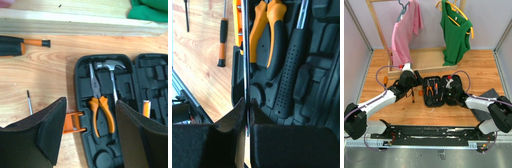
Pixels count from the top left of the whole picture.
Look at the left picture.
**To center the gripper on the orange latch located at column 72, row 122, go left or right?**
left

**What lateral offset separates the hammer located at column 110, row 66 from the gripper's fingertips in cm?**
3.9 to the right

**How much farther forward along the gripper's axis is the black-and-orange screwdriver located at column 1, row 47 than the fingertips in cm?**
10.2

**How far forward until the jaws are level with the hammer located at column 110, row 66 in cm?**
14.3

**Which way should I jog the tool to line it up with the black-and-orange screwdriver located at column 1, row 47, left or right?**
left

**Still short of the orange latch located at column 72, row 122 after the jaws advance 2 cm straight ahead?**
yes

